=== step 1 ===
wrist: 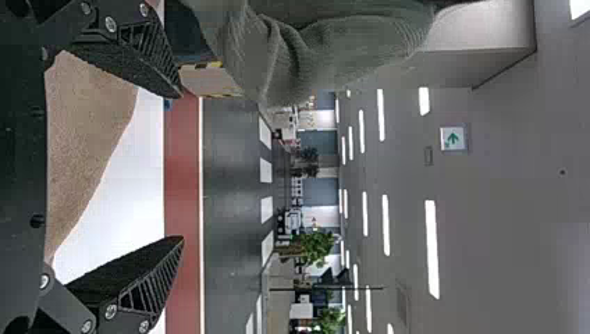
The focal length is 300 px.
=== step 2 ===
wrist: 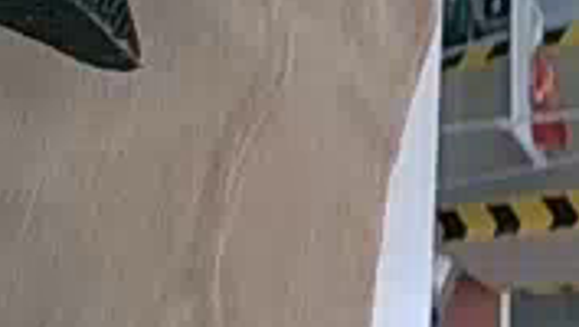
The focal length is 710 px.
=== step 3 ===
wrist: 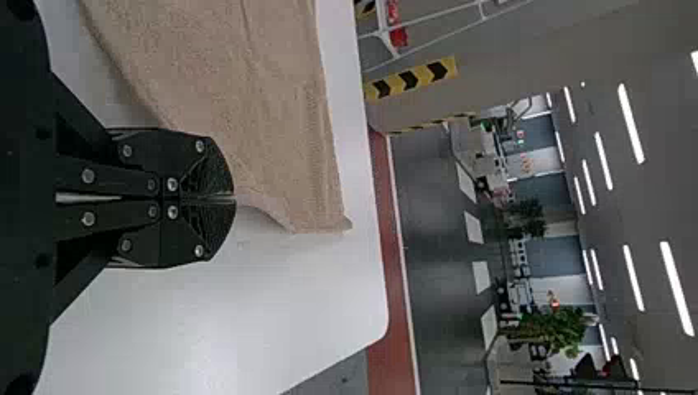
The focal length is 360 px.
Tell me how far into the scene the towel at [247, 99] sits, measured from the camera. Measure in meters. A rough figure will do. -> roughly 0.4 meters
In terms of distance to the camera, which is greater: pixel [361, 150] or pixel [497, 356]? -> pixel [497, 356]
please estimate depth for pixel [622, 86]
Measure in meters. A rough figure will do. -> roughly 5.5 meters
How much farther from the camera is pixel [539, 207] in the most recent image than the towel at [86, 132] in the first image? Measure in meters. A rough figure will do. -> 13.2 meters
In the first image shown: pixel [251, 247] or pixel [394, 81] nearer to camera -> pixel [394, 81]
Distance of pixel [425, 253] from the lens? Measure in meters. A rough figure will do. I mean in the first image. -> roughly 4.3 meters
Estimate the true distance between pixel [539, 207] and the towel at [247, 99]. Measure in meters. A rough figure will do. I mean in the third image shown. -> roughly 15.1 meters
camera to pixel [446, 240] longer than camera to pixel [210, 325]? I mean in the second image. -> yes
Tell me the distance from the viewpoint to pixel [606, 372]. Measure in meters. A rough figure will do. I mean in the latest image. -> roughly 5.1 meters
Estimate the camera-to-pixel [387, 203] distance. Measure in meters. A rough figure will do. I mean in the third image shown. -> roughly 3.0 meters
